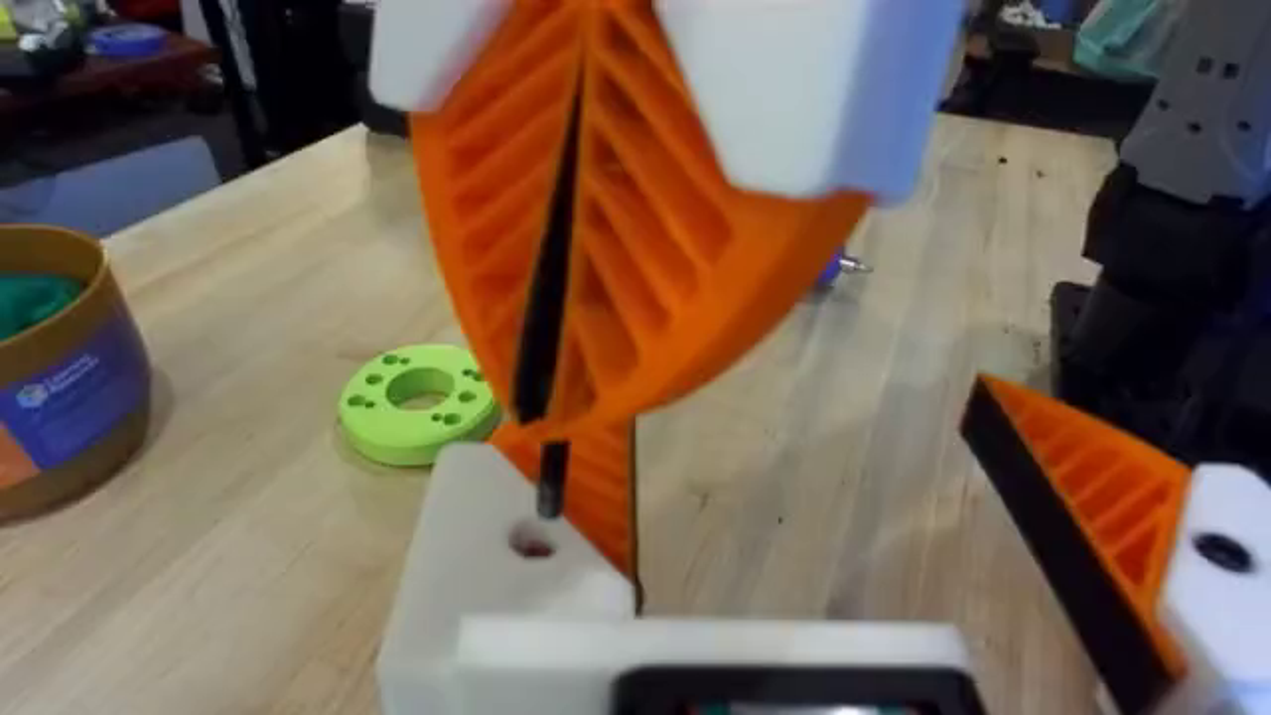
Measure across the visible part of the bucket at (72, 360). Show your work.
True size ≈ 14.0 cm
Edge pixels: (75, 233), (75, 497)
Apparent size = 497 - 233 = 264 px
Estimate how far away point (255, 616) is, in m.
0.315
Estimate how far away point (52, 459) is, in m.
0.342
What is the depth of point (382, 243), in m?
0.584
